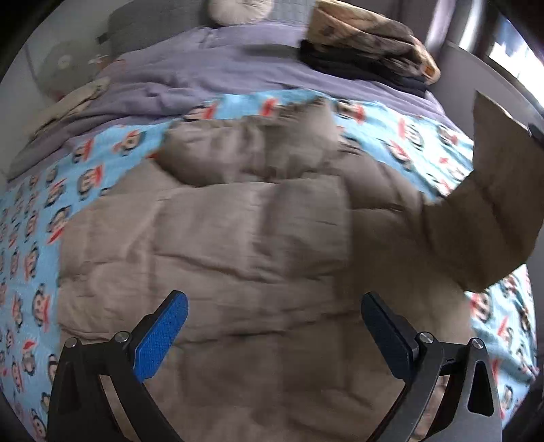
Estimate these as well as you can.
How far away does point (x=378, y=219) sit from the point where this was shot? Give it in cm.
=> 21.6 cm.
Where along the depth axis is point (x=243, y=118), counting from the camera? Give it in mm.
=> 239 mm.
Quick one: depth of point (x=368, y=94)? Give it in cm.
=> 42.3 cm.
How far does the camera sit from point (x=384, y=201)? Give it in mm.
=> 228 mm.
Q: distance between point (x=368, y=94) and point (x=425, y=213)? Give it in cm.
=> 39.4 cm.
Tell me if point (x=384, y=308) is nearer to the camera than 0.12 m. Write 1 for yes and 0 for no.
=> 1
